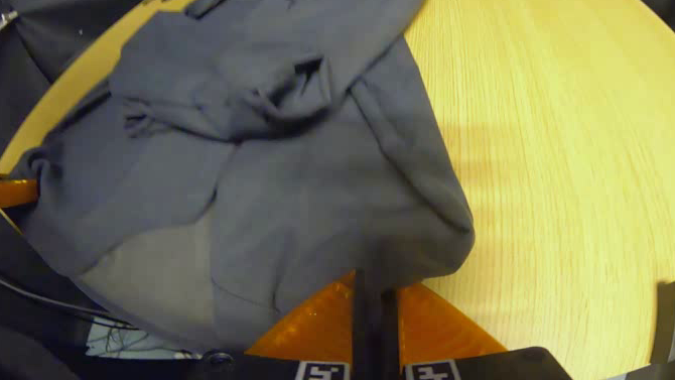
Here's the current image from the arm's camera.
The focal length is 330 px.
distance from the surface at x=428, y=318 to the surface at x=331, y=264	0.085 m
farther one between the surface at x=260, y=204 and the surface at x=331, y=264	The surface at x=260, y=204
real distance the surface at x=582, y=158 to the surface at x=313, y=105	0.208 m
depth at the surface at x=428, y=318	0.109 m
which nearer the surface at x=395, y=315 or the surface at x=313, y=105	The surface at x=395, y=315
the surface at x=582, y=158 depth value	0.188 m
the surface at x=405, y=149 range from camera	0.211 m
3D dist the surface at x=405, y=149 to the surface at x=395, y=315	0.132 m
